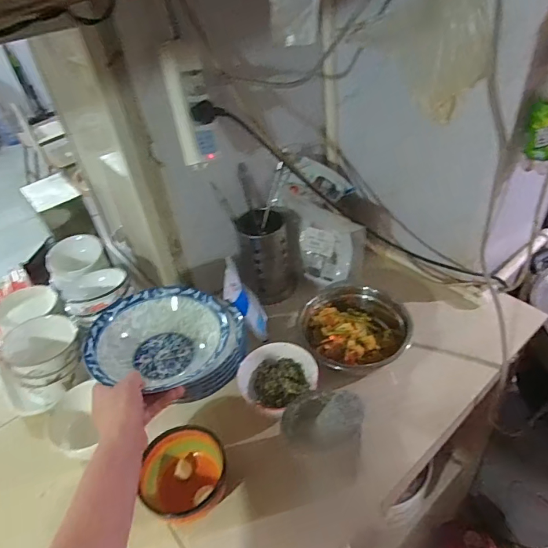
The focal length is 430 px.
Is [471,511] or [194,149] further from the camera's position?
[471,511]

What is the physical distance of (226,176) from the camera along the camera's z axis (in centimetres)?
78.2

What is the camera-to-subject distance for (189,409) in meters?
0.72

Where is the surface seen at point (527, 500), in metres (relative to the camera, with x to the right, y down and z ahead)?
(0.714, 0.637, 1.200)

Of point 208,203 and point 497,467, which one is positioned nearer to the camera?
point 208,203

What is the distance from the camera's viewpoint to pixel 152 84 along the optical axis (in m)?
0.66

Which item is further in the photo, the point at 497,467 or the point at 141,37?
the point at 497,467

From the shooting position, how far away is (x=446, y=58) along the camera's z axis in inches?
24.67

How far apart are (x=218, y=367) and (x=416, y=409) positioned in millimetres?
342

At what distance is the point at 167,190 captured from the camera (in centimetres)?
74.2

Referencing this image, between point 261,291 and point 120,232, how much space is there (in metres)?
0.39

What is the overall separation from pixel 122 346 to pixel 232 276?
21.3cm

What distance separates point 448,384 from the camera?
0.72m

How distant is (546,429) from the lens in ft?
3.82

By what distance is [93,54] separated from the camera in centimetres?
58.2

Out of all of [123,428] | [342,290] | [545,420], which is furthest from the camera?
[545,420]

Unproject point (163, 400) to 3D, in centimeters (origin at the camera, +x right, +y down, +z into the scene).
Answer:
(-14.6, 16.7, 56.3)

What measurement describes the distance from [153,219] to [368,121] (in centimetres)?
47.6

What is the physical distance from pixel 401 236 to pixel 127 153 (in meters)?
0.59

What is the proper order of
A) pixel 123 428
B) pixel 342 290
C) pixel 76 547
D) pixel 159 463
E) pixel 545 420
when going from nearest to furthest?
pixel 76 547 < pixel 123 428 < pixel 159 463 < pixel 342 290 < pixel 545 420

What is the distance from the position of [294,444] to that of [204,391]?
0.17m

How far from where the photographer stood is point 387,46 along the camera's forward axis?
2.311ft

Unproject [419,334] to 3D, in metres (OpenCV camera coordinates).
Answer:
(0.281, 0.117, 0.826)
